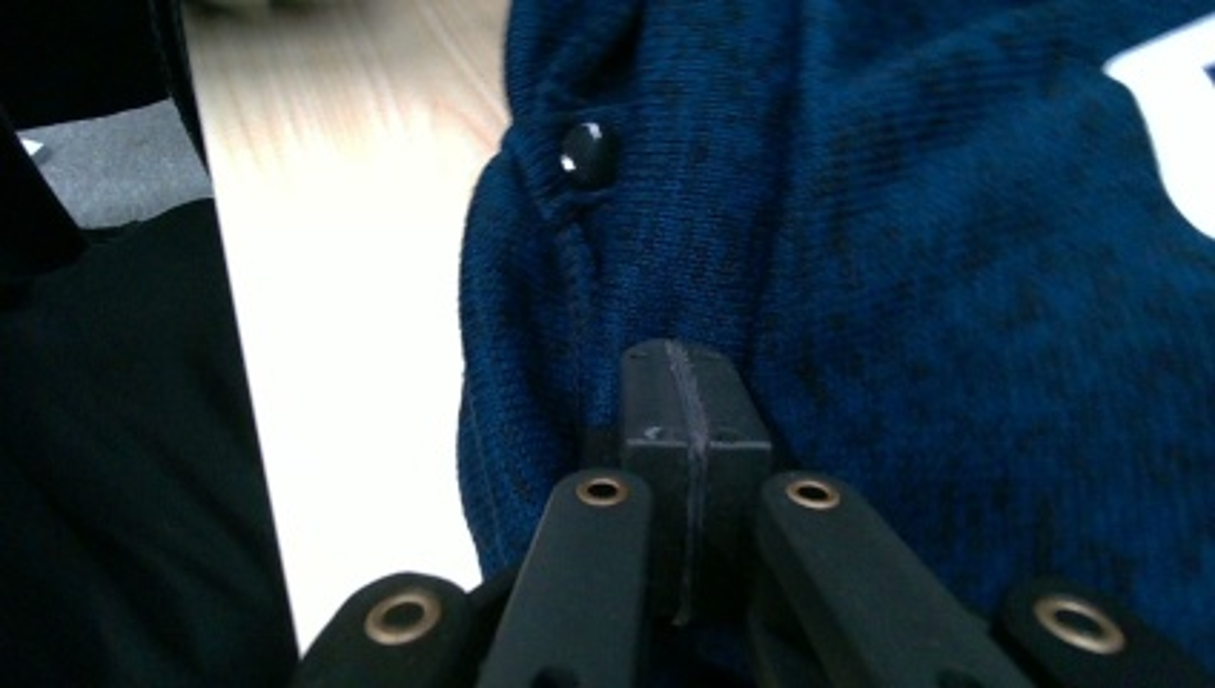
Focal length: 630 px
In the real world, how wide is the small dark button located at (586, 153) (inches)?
0.5
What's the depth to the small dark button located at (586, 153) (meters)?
0.145
